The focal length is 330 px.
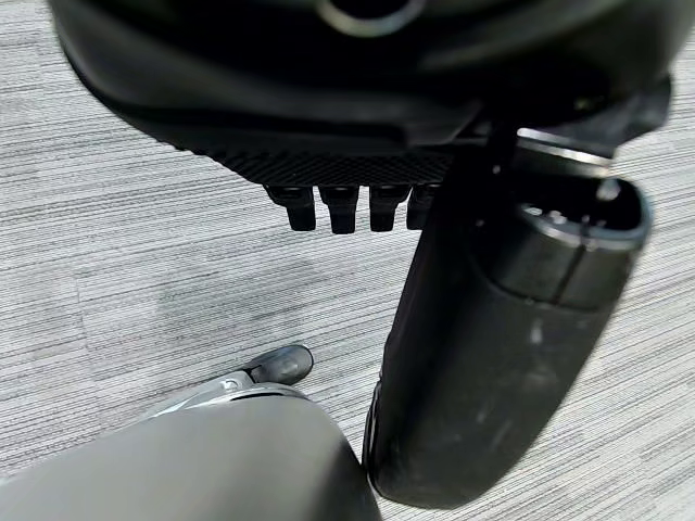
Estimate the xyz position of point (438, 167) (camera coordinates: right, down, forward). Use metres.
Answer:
(0.016, -0.023, 0.072)

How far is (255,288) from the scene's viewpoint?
0.59 meters

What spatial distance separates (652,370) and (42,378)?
1.19 metres

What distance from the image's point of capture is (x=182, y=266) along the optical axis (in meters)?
0.57

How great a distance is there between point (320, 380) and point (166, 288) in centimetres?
30.8

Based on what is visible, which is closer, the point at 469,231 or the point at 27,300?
the point at 469,231

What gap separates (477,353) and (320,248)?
0.59 meters

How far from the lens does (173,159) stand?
1.961ft

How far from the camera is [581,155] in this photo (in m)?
0.05

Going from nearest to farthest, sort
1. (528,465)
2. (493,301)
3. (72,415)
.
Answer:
(493,301) → (72,415) → (528,465)

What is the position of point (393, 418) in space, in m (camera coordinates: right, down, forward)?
(0.006, 0.028, 0.065)

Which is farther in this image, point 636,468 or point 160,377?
point 636,468

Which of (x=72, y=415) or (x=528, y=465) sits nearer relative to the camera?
(x=72, y=415)

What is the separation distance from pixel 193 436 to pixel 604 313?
0.352ft

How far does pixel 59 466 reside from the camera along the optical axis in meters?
0.09

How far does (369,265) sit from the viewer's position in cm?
63.7

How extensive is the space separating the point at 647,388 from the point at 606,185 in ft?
3.13

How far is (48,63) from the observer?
0.58 metres

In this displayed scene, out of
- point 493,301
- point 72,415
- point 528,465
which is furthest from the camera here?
point 528,465

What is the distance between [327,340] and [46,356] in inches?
17.56

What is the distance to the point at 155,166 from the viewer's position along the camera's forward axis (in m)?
0.59

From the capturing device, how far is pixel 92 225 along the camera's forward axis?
1.822 ft

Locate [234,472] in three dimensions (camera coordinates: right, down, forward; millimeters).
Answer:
(-35, 53, 88)
